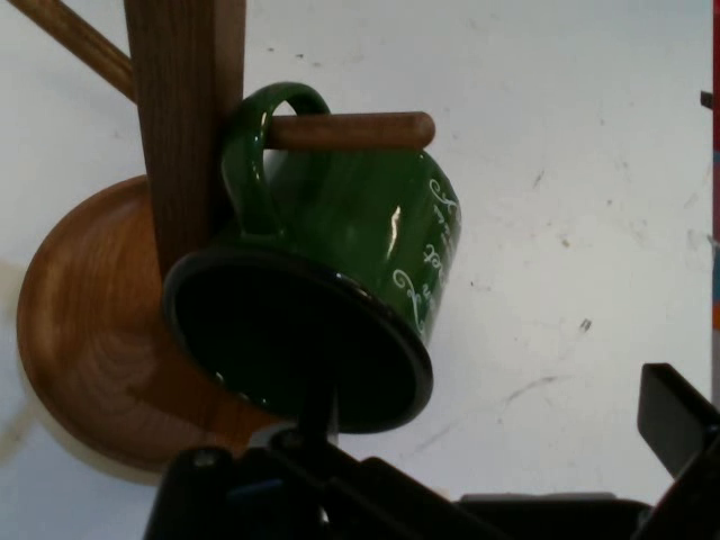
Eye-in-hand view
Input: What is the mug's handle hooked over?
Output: The mug's handle is hooked over a wooden peg.
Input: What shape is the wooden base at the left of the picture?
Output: Round, like a disc
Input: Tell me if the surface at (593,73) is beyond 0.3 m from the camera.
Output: Yes
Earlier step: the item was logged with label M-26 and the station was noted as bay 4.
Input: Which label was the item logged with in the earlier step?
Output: The item was logged with label M-26.
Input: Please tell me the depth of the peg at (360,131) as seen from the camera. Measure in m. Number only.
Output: 0.182
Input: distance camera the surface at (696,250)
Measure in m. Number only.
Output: 0.398
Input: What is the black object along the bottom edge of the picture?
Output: It is part of the gripper.
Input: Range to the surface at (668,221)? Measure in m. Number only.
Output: 0.406
